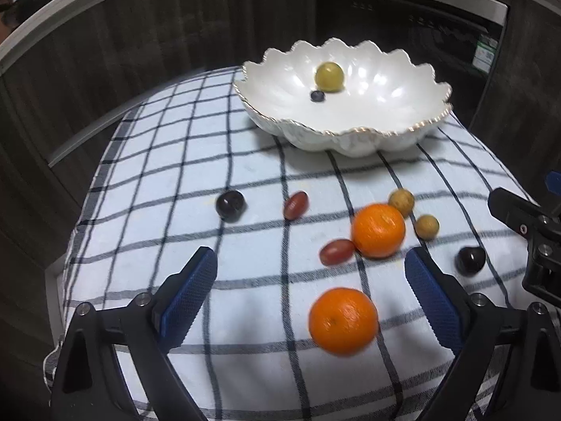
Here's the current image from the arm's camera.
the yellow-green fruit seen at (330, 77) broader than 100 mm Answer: no
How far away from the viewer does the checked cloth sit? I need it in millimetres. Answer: 136 mm
